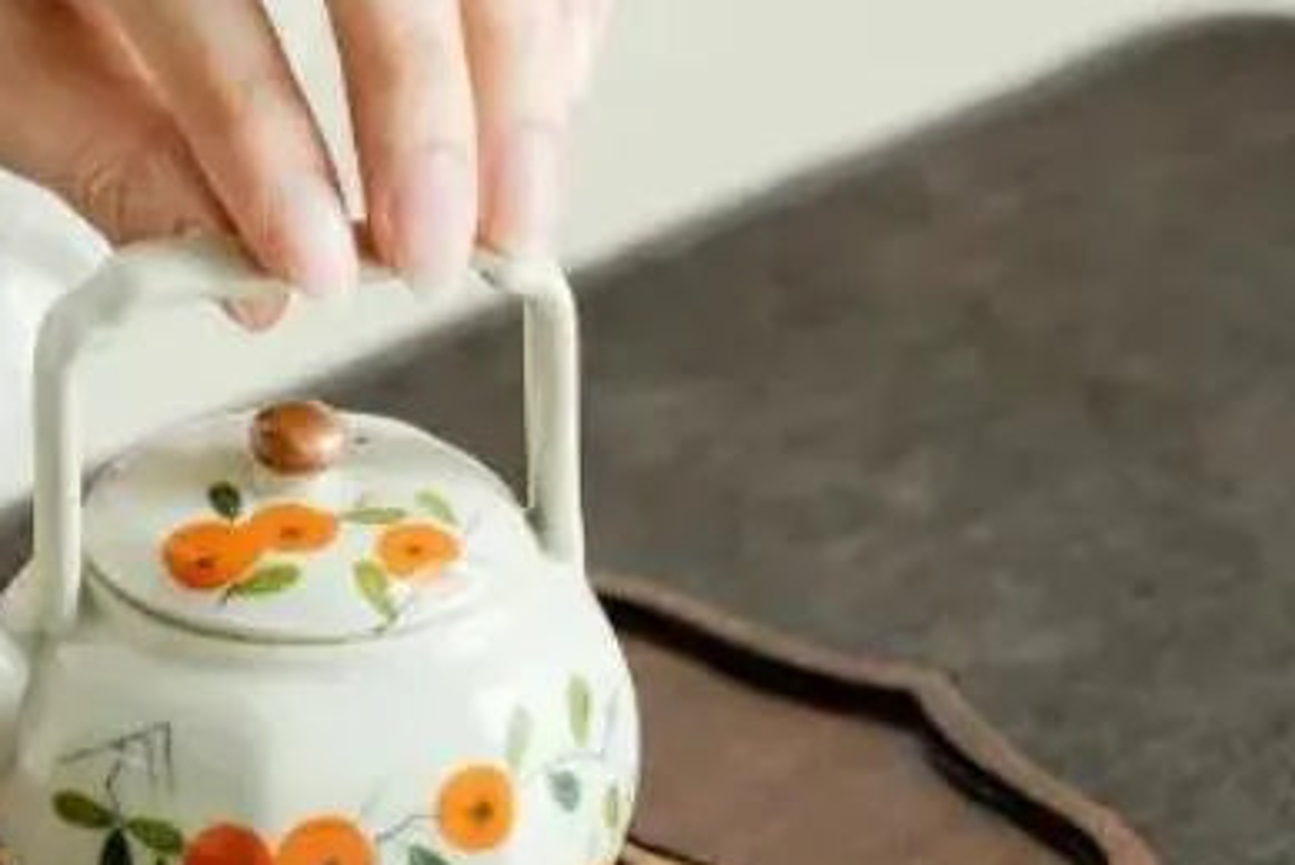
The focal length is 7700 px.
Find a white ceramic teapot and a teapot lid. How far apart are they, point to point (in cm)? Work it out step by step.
White ceramic teapot: pixel (292, 693), depth ≈ 112.1 cm
Teapot lid: pixel (302, 526), depth ≈ 113.0 cm
Difference across the image ≈ 2.5 cm
Depth difference = 113.0 - 112.1 = 0.9 cm
Straight-line distance = √(difference across the image² + depth difference²) = √(2.5² + 0.9²) = 2.7 cm
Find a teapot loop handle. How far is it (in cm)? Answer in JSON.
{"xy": [231, 278], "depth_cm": 113.1}
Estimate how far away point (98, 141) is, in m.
1.230
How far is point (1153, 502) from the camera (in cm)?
135.4
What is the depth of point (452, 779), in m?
1.125
